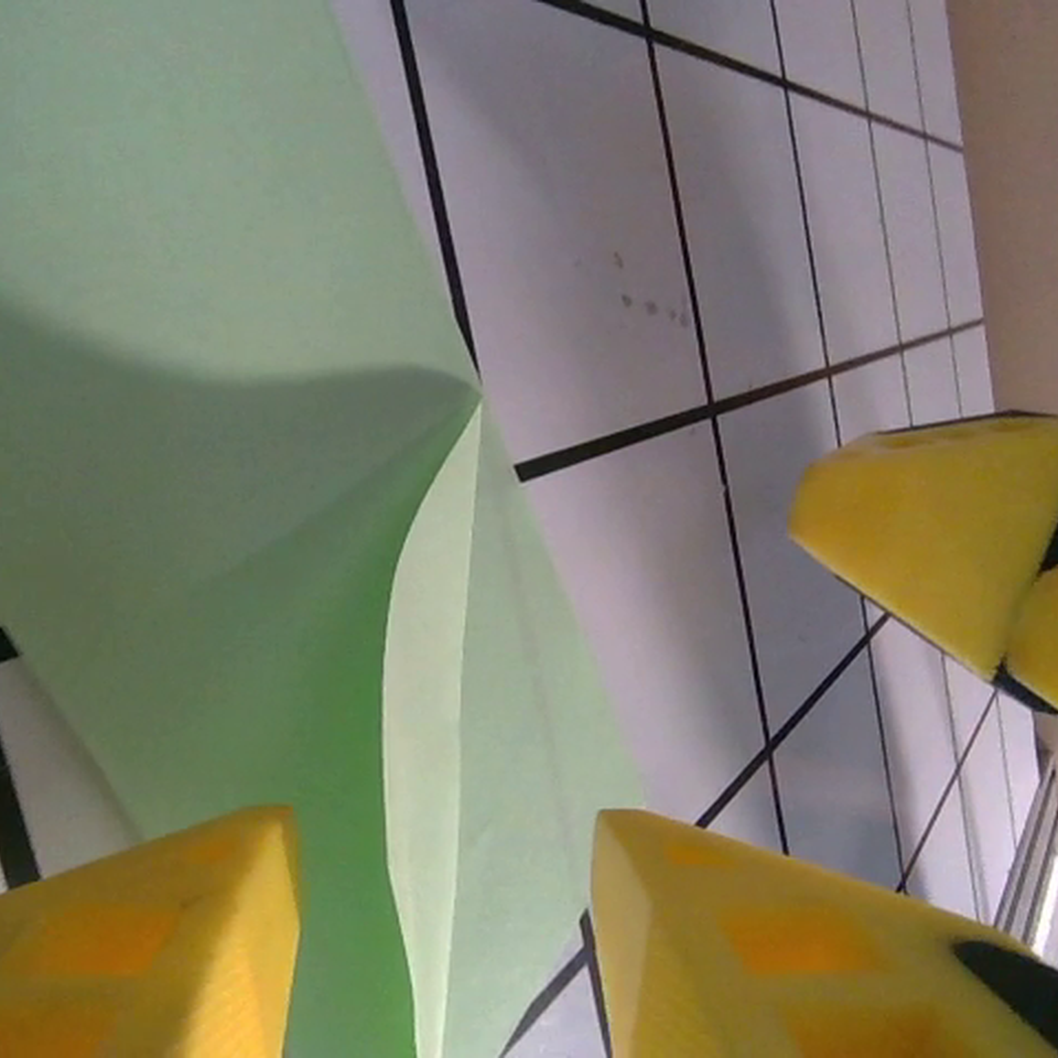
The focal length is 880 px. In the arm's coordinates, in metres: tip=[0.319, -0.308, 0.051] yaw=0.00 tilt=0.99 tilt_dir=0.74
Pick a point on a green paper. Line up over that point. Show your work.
Green paper: at (93, 243)
Where the gripper would land: (224, 807)
Offset right in the picture ≈ -0.024 m
Offset up in the picture ≈ 0.073 m
Picture right, in the arm's axes = (cos(yaw), sin(yaw)) = (cos(0.00), sin(0.00)) = (1.000, 0.000)
Picture up, in the arm's axes = (-sin(yaw), cos(yaw)) = (0.000, 1.000)
Move = offset right · picture right + offset up · picture up = -0.024 · (1.000, 0.000) + 0.073 · (0.000, 1.000) = (-0.024, 0.073) m
Goal = tip + move = (0.319, -0.308) + (-0.024, 0.073) = (0.295, -0.235) m
Distance to move = √((-0.024)² + 0.073²) = 0.077 m
Lined up before moving (within 0.02 m)? 0.077 ≥ 0.02, so no
